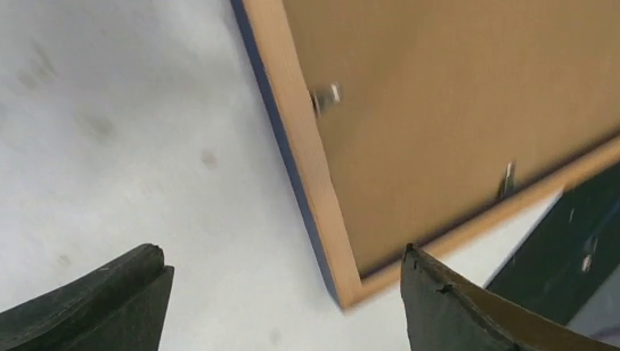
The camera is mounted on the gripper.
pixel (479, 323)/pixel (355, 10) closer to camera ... pixel (479, 323)
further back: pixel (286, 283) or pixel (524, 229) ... pixel (524, 229)
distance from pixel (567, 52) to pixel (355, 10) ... 141 millimeters
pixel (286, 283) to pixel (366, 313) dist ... 70 millimeters
